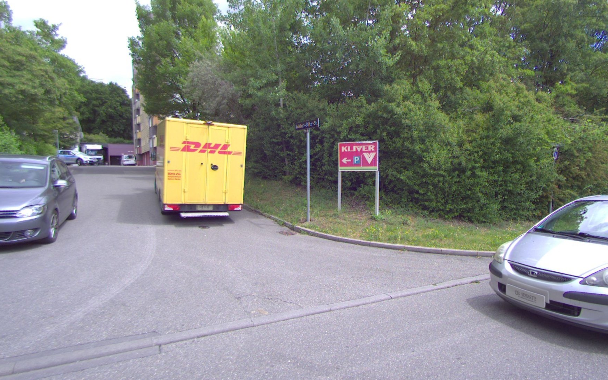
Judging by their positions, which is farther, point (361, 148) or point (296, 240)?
point (361, 148)

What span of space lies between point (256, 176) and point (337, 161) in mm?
6030

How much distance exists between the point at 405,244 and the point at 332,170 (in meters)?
4.65

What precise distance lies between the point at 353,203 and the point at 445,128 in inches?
136

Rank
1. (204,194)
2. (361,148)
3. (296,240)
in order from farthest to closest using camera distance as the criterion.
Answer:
(361,148) > (204,194) > (296,240)

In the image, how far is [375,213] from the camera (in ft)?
31.2

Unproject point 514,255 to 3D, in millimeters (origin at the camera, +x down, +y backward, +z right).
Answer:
(831, -4530, 2801)

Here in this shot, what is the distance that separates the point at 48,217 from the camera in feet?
20.8

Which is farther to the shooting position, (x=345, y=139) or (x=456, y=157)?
(x=345, y=139)

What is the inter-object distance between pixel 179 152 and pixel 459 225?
7786 millimetres

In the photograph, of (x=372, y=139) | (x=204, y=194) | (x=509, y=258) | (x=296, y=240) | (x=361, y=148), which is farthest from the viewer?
(x=372, y=139)

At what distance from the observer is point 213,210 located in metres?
9.07

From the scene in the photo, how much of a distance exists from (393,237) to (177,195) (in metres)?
5.40

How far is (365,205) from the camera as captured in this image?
10.6 meters

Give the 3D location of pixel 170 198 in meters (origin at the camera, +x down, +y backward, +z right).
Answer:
(0.20, -8.54, -3.33)

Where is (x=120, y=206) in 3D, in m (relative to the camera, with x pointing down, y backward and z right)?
(0.50, -10.85, -5.80)

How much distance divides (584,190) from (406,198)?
8.26 m

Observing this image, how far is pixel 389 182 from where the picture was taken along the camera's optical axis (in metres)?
10.8

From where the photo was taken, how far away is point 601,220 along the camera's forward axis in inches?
201

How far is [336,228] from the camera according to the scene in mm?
8782

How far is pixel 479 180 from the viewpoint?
32.4ft

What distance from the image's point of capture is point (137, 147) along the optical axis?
61.7m
